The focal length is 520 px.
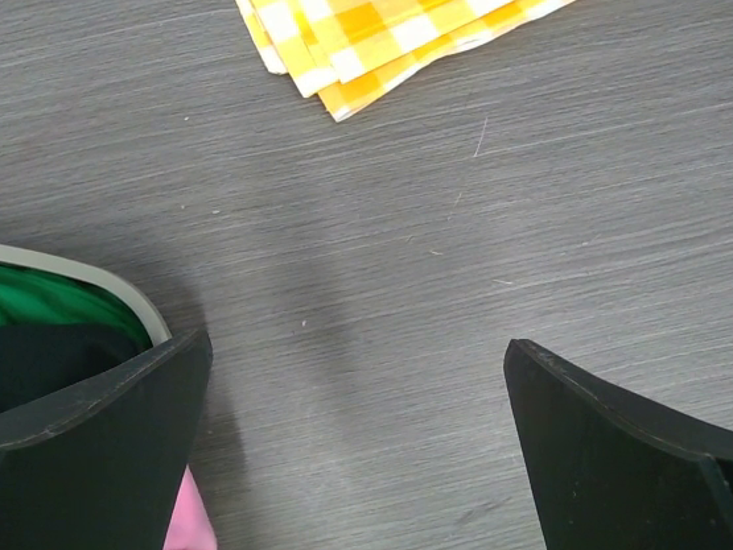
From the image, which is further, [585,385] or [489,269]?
[489,269]

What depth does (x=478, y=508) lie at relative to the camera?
1.071 feet

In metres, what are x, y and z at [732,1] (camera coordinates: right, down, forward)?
(0.245, -0.183, 0.350)

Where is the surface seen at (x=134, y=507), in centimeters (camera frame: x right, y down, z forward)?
(-4.7, 4.7, 10.2)

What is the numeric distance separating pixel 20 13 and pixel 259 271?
0.753ft

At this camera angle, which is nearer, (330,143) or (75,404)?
(75,404)

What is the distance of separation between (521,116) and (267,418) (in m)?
0.26

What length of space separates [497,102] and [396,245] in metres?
0.12

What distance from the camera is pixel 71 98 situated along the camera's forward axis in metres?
0.33

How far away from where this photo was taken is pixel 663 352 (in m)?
0.34

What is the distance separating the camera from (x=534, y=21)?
0.34 m

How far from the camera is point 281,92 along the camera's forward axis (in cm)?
33.7

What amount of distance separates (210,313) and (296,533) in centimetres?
15.0

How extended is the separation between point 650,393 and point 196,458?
0.30 metres

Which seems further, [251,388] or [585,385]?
[251,388]

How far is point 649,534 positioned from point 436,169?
28.3 centimetres

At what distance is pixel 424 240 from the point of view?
1.098ft

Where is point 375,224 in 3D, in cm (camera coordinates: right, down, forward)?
(0.6, -3.2, 33.4)

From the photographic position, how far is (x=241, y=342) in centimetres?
32.8

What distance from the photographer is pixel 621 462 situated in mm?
83

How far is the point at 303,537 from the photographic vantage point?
0.32 meters
